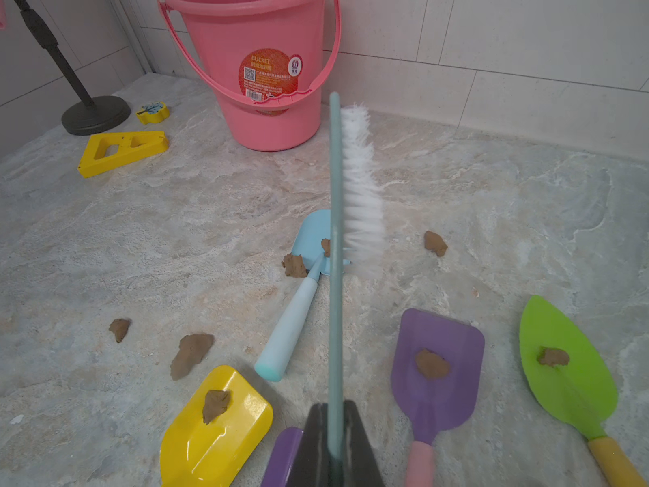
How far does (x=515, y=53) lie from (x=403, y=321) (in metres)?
0.42

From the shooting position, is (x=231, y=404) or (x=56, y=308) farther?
(x=56, y=308)

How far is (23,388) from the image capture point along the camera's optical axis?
257 mm

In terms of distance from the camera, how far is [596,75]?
0.40 meters

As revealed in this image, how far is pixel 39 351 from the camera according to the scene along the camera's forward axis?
0.28 meters

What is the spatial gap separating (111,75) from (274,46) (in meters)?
0.54

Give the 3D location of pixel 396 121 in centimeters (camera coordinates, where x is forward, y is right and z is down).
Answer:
(50.8, 13.3, -20.5)

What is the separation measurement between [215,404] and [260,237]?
0.608 feet

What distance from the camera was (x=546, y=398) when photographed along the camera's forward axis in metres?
0.22

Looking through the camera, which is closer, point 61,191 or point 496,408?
point 496,408

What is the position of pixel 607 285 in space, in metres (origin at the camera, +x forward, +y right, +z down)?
(0.287, 0.309, 0.043)

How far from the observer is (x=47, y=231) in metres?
0.39

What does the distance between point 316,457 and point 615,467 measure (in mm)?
264

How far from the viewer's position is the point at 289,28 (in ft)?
1.11

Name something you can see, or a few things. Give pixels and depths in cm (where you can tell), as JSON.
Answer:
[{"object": "floor", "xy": [501, 190], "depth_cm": 38.6}, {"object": "brush", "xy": [360, 177]}]

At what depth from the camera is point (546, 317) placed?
25.4 cm

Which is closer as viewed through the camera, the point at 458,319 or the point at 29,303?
the point at 458,319

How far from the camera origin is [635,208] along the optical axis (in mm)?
353
